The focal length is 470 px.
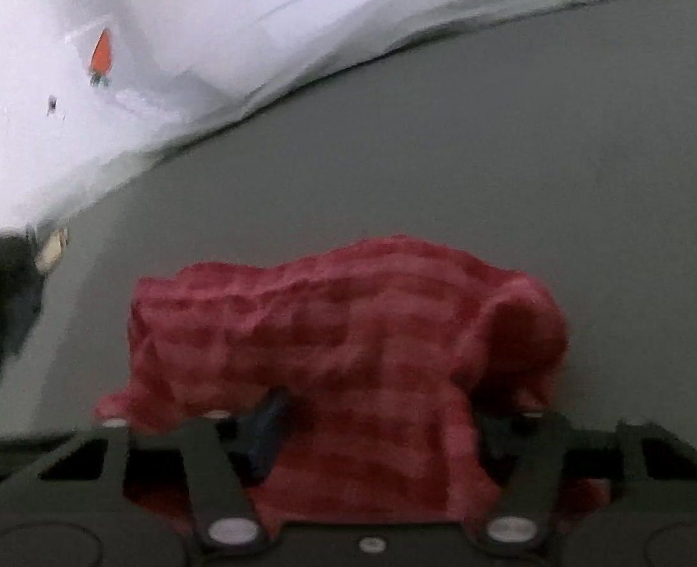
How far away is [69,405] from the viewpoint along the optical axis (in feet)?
1.263

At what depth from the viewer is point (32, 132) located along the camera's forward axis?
1.732 ft

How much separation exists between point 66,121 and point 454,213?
1.650 ft

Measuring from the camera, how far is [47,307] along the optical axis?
1.843 feet

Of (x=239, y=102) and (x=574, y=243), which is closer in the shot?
(x=574, y=243)

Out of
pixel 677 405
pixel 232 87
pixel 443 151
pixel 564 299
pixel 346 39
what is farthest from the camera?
pixel 232 87

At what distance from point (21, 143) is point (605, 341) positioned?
727 millimetres

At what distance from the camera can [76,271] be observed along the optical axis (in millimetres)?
565

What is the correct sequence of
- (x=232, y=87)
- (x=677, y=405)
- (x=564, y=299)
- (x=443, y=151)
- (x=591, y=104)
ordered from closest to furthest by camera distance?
(x=677, y=405)
(x=564, y=299)
(x=591, y=104)
(x=443, y=151)
(x=232, y=87)

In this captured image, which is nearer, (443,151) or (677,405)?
(677,405)

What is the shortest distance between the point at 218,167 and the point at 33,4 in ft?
0.936

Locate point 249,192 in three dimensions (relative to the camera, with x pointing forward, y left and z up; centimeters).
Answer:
(40.1, 8.6, 7.7)

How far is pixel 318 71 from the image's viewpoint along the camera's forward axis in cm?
40.4

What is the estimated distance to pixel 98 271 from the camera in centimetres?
51.0

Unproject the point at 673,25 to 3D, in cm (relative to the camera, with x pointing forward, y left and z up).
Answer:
(24.2, -22.4, 18.1)

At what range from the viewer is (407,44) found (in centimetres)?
37.6

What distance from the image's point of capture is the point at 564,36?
0.968 ft

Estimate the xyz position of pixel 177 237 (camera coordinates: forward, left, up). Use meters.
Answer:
(0.432, 0.162, 0.042)

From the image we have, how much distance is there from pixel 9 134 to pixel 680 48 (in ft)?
2.554

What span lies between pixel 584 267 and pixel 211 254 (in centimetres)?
28.0

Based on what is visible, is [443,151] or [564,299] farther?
[443,151]

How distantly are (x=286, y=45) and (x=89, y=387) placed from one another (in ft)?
1.141

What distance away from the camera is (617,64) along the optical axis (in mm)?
252
